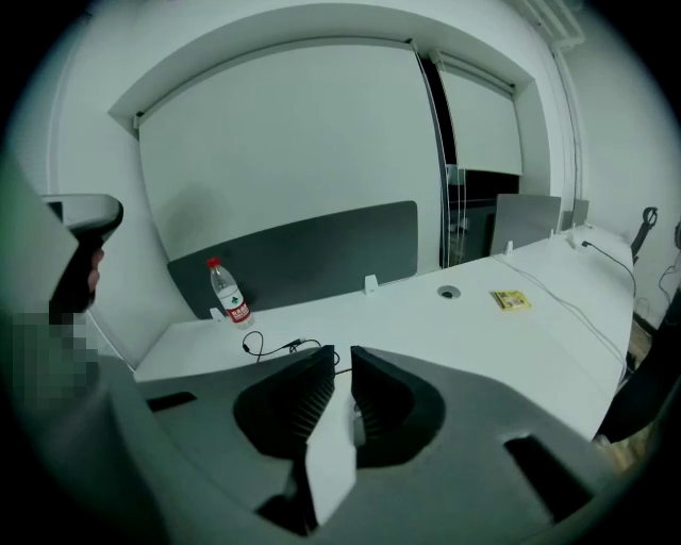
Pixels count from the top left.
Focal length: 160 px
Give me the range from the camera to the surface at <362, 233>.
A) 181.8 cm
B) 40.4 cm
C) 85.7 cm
B
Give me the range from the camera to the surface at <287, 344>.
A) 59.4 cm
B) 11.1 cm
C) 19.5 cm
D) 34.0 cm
D
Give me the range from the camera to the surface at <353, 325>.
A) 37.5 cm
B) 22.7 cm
A
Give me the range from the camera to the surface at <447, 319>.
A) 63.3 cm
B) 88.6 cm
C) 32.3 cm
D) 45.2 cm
C
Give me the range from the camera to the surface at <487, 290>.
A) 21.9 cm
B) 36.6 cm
B
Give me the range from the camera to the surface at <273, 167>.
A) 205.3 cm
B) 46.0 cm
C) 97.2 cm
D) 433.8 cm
B
